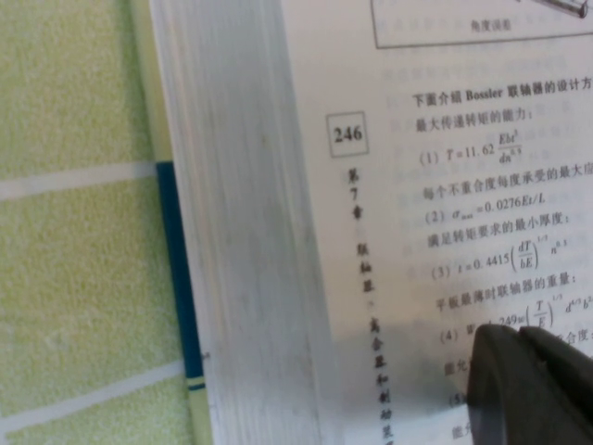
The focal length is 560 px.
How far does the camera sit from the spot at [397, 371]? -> 125 millimetres
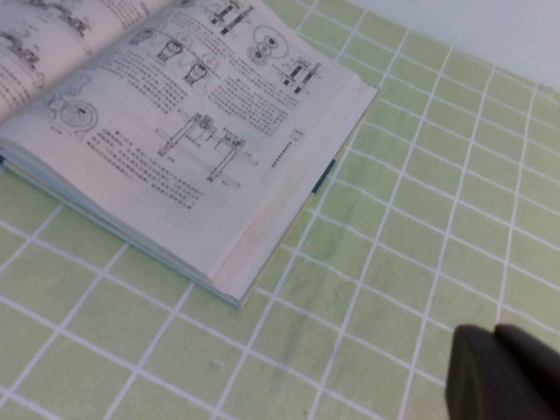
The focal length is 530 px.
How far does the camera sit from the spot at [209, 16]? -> 442 millimetres
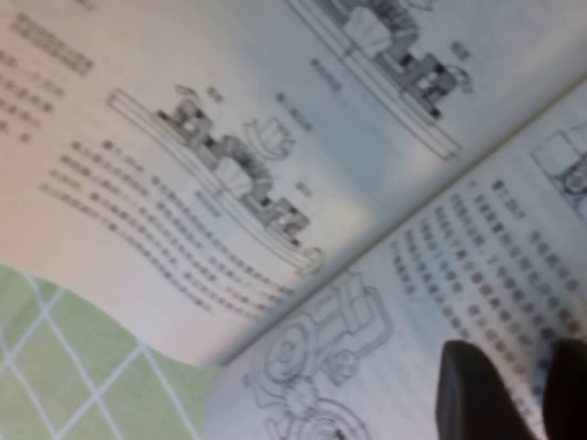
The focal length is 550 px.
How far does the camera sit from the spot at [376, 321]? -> 150 millimetres
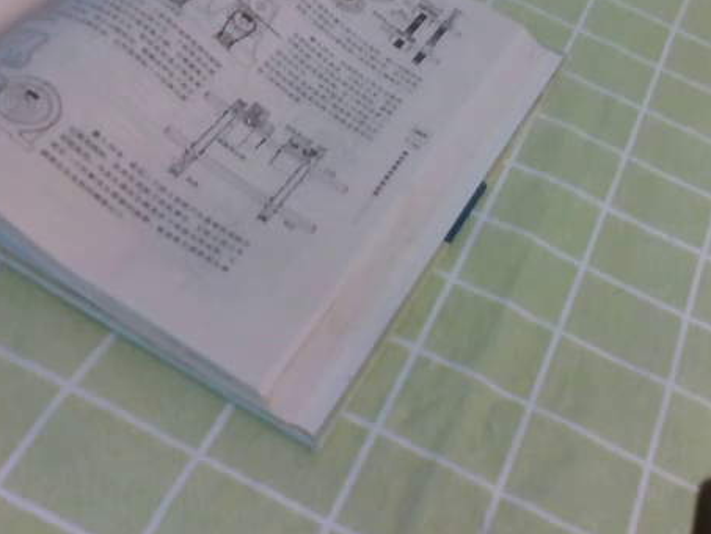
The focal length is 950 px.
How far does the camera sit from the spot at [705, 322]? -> 403 millimetres
